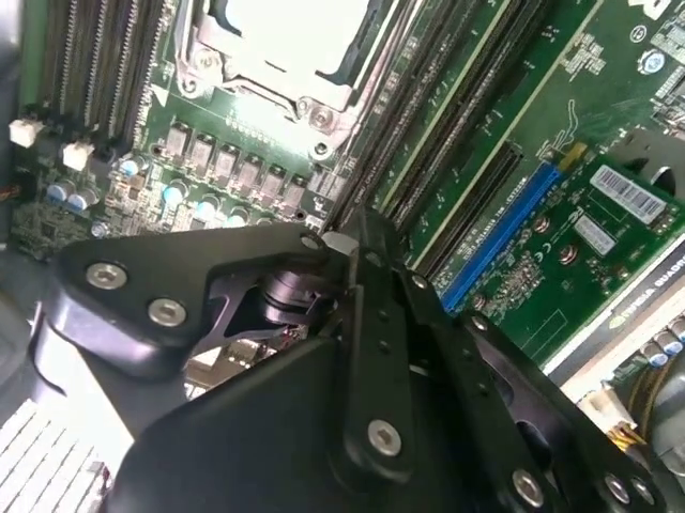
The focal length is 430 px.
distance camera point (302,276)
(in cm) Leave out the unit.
11.5
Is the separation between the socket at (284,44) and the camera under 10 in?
yep
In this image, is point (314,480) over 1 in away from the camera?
yep
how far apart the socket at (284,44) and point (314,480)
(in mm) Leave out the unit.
139
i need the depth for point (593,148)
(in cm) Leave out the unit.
16.7
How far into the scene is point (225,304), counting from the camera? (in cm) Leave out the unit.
10.0
